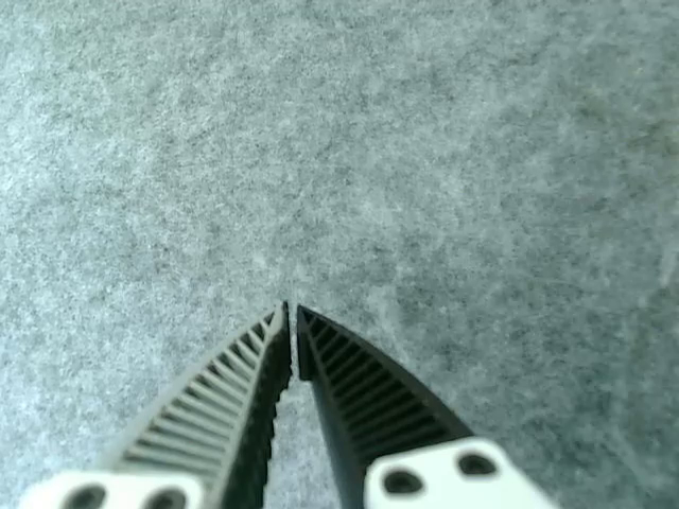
* **distance from the grey felt seen at (446, 160) to the surface at (162, 316):** 0.121 m
* **distance from the surface at (302, 189) to the surface at (126, 490):** 0.125 m
* **distance from the surface at (208, 97) to the surface at (50, 303):** 0.107 m
* **distance from the surface at (510, 449) to the surface at (332, 187):** 0.105 m
* **the surface at (302, 189) or the surface at (510, 449) farther away:** The surface at (302, 189)
* **nearer item, the surface at (50, 303) vs the surface at (126, 490):** The surface at (126, 490)
* **the grey felt seen at (446, 160) depth estimate:** 0.167 m
* **depth at the surface at (208, 97):** 0.198 m
